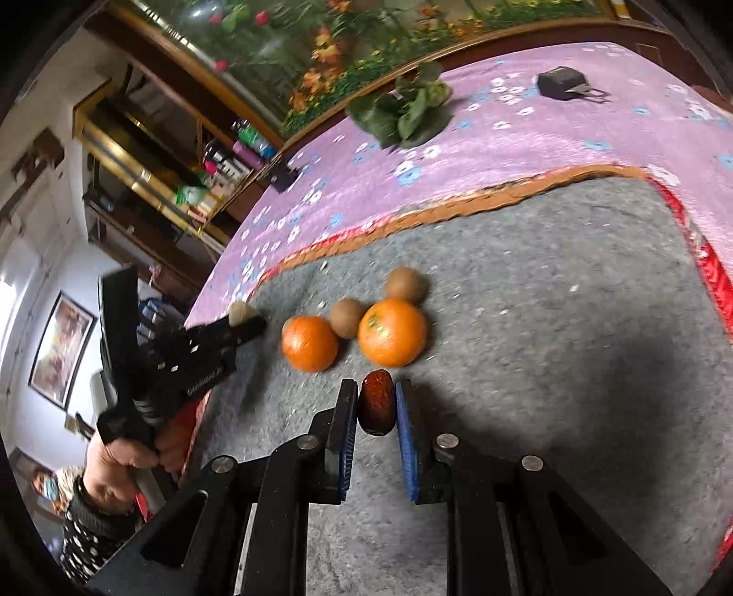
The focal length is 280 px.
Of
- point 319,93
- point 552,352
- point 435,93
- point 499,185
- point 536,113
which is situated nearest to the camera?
point 552,352

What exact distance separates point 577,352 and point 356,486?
11.8 centimetres

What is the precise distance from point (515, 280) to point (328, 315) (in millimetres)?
128

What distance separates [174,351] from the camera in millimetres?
212

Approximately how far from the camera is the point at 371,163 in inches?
12.46

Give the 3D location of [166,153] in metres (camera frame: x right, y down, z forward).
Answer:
(-1.660, -1.306, 1.524)

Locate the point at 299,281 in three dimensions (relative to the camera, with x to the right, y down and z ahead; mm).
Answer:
(-66, -31, 245)

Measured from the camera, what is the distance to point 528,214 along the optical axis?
133 millimetres

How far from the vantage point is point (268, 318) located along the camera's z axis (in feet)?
0.83

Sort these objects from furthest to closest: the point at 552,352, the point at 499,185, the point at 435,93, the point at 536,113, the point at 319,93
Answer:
the point at 319,93, the point at 435,93, the point at 536,113, the point at 499,185, the point at 552,352

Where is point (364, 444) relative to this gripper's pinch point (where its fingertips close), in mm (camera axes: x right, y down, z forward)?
(-6, 27, 2)

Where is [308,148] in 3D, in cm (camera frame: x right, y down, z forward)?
(-17.0, -43.8, 63.1)

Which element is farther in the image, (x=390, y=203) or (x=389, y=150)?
(x=389, y=150)

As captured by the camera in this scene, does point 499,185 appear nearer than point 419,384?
No

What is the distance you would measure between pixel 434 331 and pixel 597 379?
8.3 cm

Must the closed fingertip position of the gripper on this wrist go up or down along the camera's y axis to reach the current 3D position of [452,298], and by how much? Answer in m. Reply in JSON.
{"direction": "up", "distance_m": 0.046}

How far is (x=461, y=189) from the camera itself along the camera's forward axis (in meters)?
0.18

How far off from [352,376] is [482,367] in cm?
7.4

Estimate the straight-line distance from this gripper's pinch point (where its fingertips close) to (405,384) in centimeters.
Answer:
2.2

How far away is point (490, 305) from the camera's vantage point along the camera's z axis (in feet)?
0.42

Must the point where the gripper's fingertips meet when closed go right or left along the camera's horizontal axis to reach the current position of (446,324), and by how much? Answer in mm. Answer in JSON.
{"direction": "right", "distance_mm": 36}

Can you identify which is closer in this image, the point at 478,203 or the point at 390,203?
the point at 478,203

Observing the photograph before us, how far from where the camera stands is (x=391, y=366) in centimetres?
13.4

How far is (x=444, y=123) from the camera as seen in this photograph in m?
0.26

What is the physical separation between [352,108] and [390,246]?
0.23m

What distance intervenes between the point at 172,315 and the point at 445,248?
3.78 meters

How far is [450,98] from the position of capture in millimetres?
312
